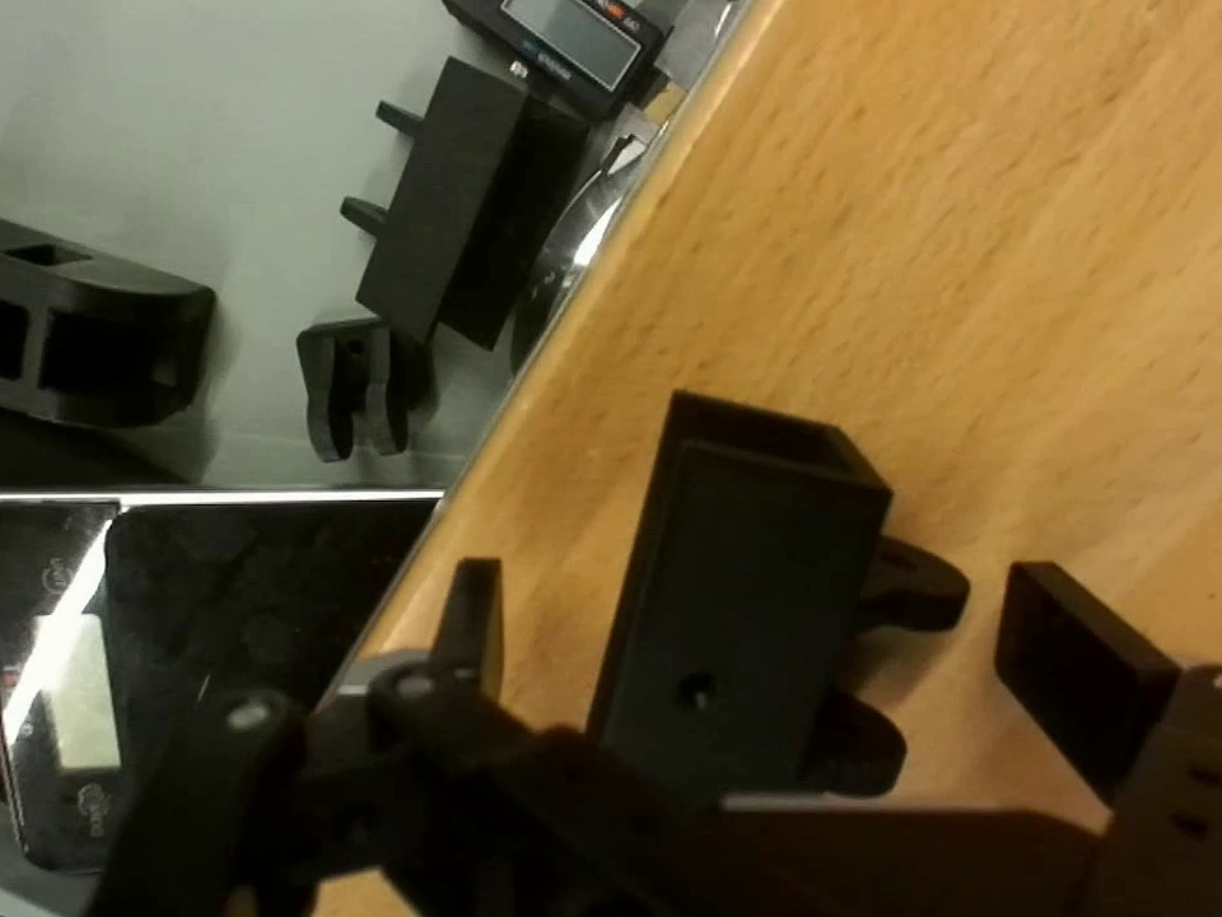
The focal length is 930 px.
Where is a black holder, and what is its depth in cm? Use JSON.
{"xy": [23, 320], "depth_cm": 28.1}
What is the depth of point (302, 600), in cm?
30.8
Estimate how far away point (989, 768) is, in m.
0.190
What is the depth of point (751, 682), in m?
0.144
